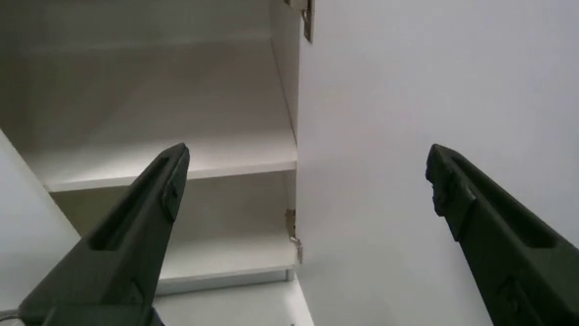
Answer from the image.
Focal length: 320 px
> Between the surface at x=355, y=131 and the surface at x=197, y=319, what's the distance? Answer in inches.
Approximately 25 in
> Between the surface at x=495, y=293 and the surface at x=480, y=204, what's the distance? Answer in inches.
Approximately 1 in
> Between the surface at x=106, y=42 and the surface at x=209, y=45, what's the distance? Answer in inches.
Approximately 9 in
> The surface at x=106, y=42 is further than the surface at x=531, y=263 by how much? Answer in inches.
Approximately 26 in
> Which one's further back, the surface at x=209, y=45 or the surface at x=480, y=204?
The surface at x=209, y=45
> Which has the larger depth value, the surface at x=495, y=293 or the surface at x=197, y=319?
The surface at x=197, y=319
